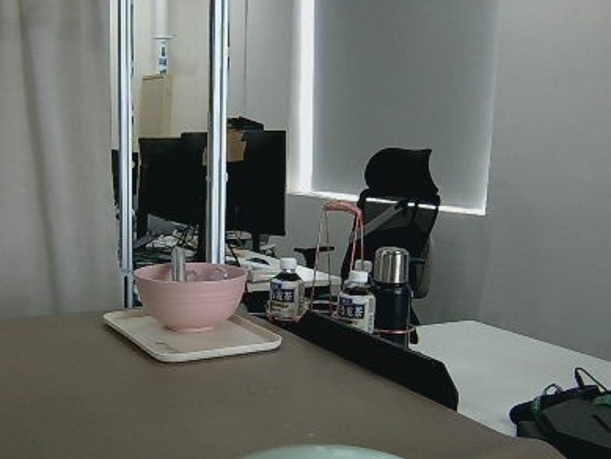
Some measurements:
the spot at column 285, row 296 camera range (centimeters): 131.5
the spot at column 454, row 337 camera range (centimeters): 167.0
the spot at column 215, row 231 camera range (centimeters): 144.6
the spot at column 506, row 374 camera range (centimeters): 139.4
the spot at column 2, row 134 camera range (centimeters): 179.9
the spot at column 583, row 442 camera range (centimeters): 76.8
